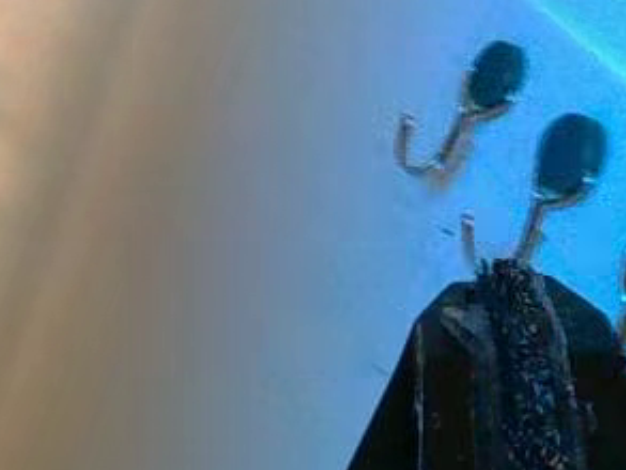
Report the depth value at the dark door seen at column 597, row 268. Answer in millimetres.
not in this picture
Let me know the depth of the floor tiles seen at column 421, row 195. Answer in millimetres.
can't see any floor tiles
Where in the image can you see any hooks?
column 573, row 150
